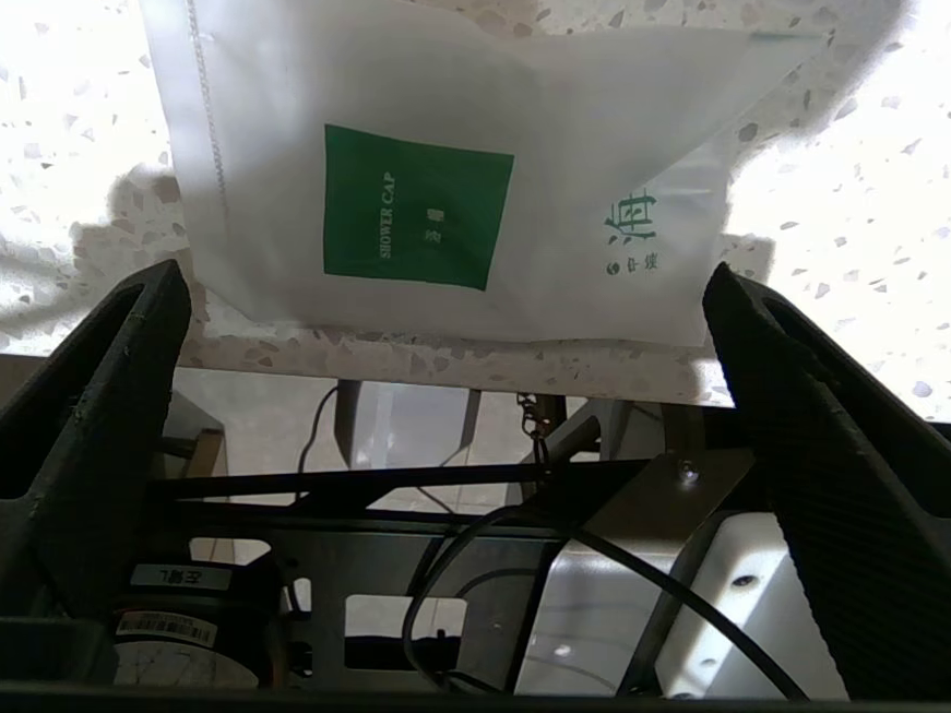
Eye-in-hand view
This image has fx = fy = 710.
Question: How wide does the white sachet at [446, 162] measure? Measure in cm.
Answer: 5.7

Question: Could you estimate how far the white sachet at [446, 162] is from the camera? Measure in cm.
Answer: 12.0

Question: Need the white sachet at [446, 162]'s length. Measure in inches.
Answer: 3.9

